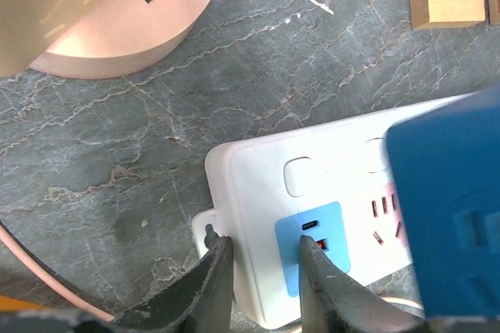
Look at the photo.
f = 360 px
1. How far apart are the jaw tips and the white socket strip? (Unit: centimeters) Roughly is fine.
2 cm
